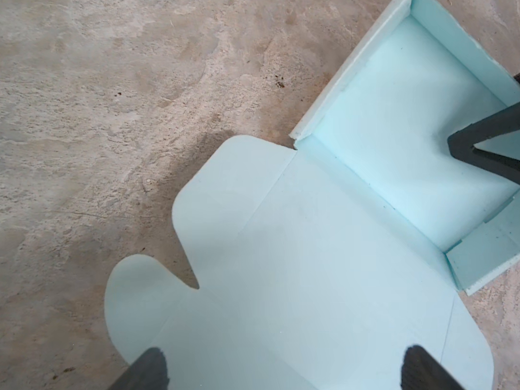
distance from fingertips to the flat lid near x=313, y=272? Answer in cm. 10.4 centimetres
